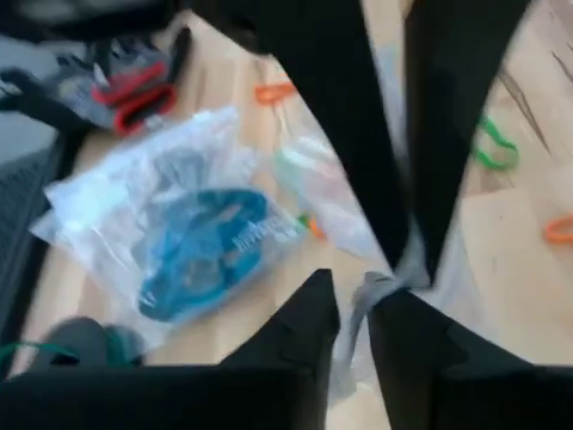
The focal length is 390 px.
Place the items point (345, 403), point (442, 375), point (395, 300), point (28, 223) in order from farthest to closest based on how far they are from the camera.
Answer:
point (28, 223) → point (345, 403) → point (395, 300) → point (442, 375)

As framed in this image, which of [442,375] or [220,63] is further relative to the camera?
[220,63]

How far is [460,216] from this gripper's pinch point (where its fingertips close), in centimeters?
17.7

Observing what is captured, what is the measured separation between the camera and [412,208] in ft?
0.28

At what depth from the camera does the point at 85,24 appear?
9.8 cm

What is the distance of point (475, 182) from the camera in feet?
0.86

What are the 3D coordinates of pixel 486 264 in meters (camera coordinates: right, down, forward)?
(0.126, 0.031, 0.234)

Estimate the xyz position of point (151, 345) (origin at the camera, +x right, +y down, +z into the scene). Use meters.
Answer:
(-0.100, 0.098, 0.296)

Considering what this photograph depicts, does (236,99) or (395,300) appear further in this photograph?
(236,99)

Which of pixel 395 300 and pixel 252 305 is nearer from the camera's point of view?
pixel 395 300

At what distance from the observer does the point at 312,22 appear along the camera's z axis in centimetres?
6.8

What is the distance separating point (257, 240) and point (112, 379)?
0.774 ft

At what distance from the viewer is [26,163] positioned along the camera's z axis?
750mm

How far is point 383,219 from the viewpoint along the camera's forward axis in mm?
85

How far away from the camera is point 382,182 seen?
82 mm

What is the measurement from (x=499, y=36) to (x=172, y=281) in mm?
247

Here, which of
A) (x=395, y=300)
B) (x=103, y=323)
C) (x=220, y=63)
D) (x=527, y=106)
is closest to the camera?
(x=395, y=300)

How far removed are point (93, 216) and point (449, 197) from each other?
0.29 metres

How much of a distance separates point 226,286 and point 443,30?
23.0 centimetres

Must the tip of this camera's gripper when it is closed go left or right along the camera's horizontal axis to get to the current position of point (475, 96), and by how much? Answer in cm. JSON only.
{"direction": "right", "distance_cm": 1.8}

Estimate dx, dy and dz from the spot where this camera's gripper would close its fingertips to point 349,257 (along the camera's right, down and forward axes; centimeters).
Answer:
(2.5, 1.0, 16.2)

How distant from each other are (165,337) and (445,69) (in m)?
0.28

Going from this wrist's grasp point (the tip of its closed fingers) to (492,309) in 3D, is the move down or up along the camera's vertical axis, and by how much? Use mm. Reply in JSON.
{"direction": "down", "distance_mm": 37}

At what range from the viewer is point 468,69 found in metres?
0.07

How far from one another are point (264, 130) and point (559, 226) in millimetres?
246

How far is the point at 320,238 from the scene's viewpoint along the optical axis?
0.937ft

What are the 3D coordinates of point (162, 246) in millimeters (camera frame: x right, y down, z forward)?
(-87, 23, 284)
